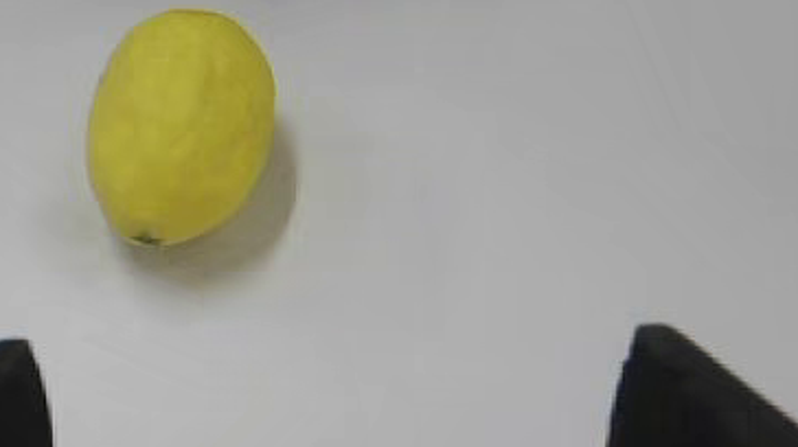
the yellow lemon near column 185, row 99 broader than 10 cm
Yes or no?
No.
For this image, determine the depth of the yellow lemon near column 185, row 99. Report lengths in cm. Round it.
32 cm, roughly.
